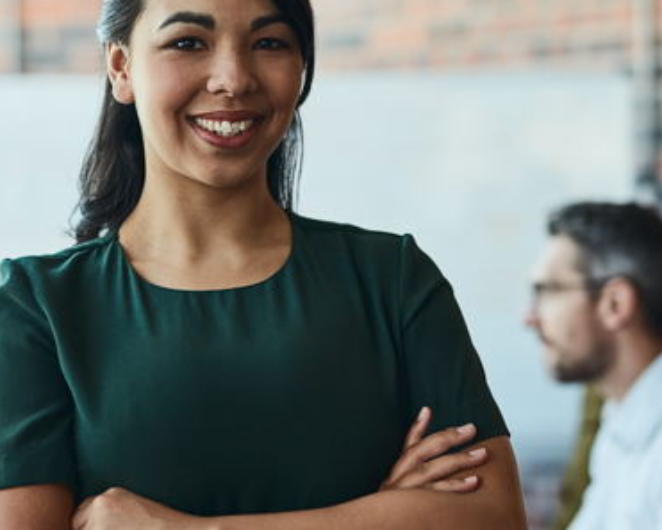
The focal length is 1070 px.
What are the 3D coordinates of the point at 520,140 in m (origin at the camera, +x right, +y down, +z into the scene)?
(0.63, -0.42, 3.65)

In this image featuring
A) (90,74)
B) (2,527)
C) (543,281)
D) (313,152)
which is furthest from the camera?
(90,74)

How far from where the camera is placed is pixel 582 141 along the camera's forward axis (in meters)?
3.63

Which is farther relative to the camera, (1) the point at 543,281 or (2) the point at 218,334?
(1) the point at 543,281

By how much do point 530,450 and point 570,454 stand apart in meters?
0.13

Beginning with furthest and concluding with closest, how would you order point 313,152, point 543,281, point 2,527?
point 313,152 → point 543,281 → point 2,527

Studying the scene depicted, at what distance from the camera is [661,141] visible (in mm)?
3965

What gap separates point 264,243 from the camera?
1149mm

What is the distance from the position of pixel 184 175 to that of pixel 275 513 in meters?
0.36

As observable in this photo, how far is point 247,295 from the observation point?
109 centimetres

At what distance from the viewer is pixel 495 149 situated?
3.66 meters

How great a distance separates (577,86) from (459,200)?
54 centimetres

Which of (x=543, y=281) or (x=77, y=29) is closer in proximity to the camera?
(x=543, y=281)

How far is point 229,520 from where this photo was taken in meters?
1.00

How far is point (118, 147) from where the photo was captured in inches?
48.2

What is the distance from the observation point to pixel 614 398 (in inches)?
83.0

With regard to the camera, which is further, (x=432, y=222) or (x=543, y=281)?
(x=432, y=222)

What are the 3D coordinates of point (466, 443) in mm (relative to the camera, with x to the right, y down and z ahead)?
(133, 177, 1090)

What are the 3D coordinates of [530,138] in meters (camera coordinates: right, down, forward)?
(0.66, -0.43, 3.65)

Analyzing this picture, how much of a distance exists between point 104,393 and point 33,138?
277 centimetres

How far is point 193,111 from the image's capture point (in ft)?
3.51

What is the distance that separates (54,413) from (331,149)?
2.69m

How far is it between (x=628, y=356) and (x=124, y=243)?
121 cm
